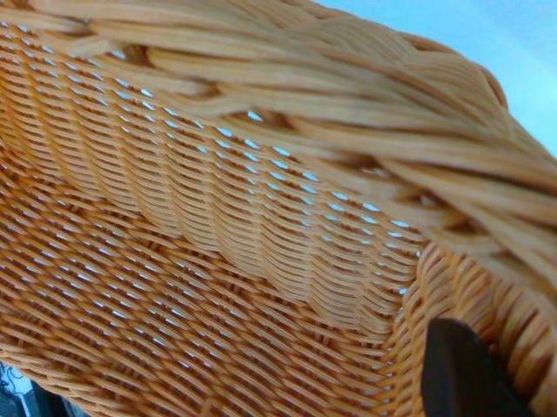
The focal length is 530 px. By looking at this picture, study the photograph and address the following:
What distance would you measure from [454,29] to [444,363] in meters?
0.27

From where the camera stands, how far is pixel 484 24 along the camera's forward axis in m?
0.30

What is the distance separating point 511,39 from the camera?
29.7 centimetres

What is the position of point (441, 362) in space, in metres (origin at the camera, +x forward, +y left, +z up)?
(0.106, -0.033, -0.030)

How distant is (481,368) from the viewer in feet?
0.33

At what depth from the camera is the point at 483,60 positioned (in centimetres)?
31.1

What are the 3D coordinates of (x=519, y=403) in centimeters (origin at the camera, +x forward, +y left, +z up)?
(8.9, -4.1, -3.2)

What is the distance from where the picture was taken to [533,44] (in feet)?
0.95

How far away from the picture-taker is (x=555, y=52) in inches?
11.06

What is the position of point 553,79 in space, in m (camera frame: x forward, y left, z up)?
(0.285, -0.149, 0.072)

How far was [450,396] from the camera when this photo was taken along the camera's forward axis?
9.2 centimetres

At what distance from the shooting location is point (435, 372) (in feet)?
0.36

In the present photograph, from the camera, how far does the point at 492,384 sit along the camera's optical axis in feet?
0.31
